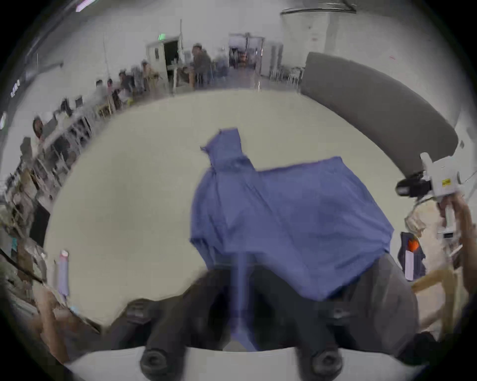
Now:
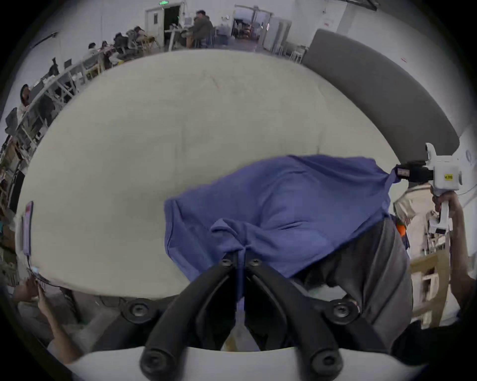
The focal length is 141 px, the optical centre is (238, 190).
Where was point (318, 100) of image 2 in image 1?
[320, 143]
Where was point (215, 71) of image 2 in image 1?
[224, 128]
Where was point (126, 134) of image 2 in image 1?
[160, 209]
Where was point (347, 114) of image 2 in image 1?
[349, 147]
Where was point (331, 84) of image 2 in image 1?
[330, 112]
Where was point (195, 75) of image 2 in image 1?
[207, 136]
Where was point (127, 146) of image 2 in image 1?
[165, 222]
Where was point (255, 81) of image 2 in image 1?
[261, 137]
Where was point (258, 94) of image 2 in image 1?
[266, 154]
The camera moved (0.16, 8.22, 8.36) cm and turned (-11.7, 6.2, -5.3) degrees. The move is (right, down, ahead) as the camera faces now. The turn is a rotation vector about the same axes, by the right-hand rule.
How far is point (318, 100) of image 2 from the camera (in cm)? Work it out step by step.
Same point in image 1: (320, 143)
Lens distortion: too large to triangulate
Depth by eye ≈ 45.7 cm
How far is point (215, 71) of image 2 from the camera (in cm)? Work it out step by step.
Same point in image 1: (224, 128)
Lens distortion: too large to triangulate
Depth by eye ≈ 43.3 cm
